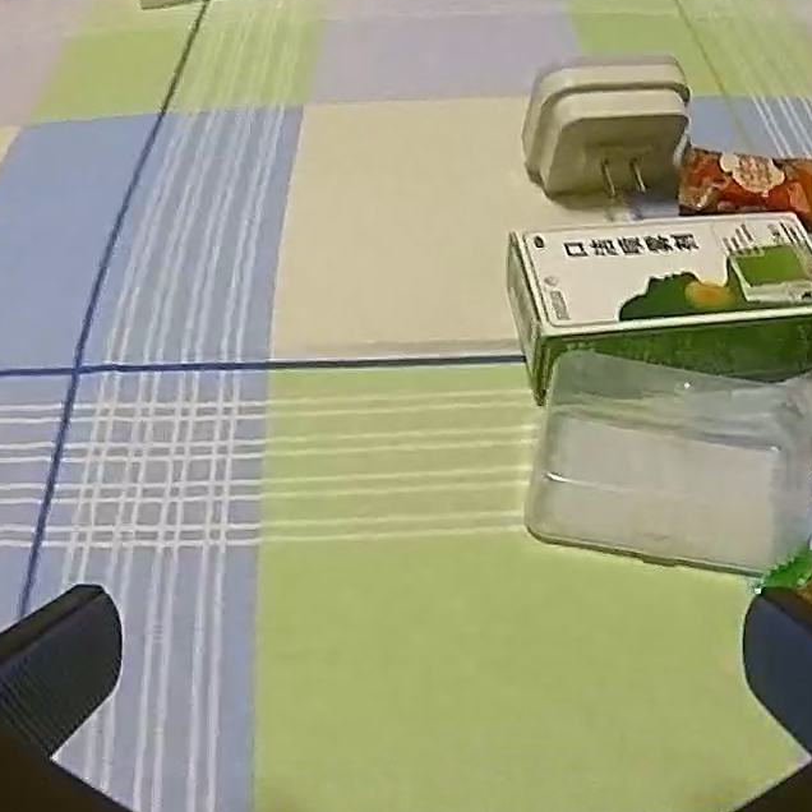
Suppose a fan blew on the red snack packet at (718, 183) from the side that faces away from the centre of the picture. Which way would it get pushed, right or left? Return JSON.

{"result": "left"}

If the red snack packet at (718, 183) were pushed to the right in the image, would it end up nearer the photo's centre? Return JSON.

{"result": "no"}

